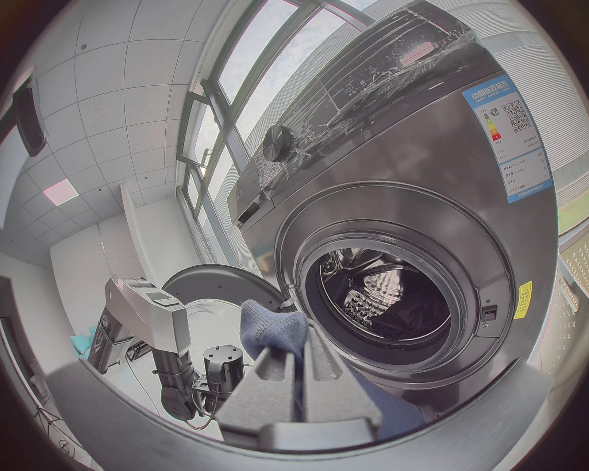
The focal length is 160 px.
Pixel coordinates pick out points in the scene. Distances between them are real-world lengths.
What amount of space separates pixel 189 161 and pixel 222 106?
143.2 cm

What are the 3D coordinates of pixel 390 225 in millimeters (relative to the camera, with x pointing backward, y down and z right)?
(-180, -12, 118)

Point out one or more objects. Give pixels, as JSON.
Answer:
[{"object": "tall glass windows", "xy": [245, 80]}]

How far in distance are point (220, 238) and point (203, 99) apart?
2.134m

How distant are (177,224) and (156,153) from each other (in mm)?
1773

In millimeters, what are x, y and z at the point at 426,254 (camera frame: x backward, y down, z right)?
(-153, 23, 154)

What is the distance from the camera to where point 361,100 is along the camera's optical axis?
0.416ft

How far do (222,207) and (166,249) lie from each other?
206.2 centimetres

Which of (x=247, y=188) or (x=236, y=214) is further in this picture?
(x=236, y=214)

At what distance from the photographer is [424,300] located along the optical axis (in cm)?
29.1

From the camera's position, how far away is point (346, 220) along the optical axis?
0.726 feet

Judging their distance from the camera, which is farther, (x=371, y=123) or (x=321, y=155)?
(x=321, y=155)

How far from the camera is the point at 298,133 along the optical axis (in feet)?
0.655

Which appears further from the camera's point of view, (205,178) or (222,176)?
(205,178)

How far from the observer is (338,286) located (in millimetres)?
545

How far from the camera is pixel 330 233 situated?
0.813 ft

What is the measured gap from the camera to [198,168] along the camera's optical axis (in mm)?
2617

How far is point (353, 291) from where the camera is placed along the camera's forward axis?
22.79 inches
